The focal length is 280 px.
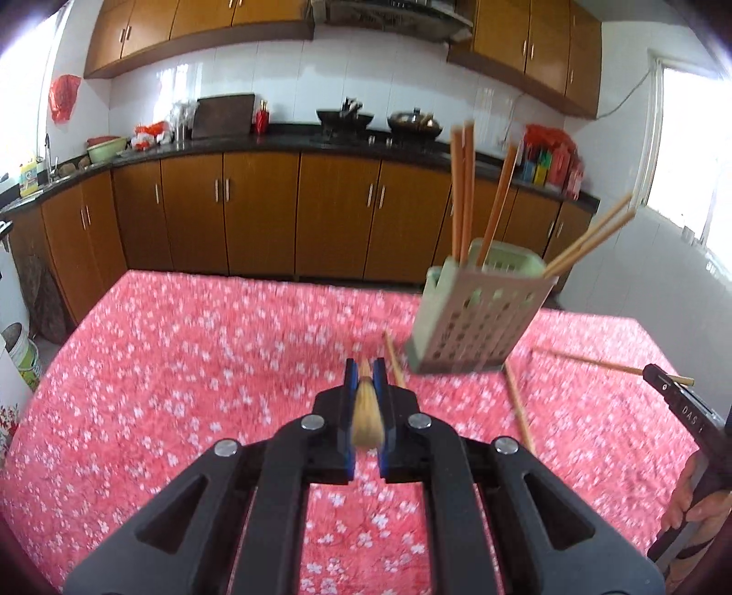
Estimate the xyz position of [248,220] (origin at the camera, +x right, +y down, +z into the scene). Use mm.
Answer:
(-579, -389, 1281)

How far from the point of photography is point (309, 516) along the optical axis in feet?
0.535

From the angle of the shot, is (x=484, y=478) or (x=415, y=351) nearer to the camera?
(x=484, y=478)

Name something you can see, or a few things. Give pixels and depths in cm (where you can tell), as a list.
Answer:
- dark counter (275, 142): 112.8 cm
- white bucket (23, 362)
- perforated grey-green holder (478, 316): 26.0 cm
- table (160, 366): 24.4 cm
- wooden chopstick (367, 417)

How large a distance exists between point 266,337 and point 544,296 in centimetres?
31.6

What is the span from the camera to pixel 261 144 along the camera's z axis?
1.088 meters

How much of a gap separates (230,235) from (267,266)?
26.6 centimetres

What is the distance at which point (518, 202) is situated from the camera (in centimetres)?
136.0

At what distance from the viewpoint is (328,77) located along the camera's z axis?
1.335 m

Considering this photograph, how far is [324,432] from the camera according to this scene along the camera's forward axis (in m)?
0.076

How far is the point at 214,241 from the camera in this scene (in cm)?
131.3

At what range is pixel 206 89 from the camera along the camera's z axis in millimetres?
1236

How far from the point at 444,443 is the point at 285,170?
1.325 m

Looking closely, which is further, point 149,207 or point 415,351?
point 149,207

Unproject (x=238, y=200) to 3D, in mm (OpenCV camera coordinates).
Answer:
(-613, -479, 1210)

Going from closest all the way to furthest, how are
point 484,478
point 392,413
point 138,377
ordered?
point 484,478, point 392,413, point 138,377

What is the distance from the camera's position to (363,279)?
62.27 inches

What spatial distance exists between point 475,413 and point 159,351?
363 mm
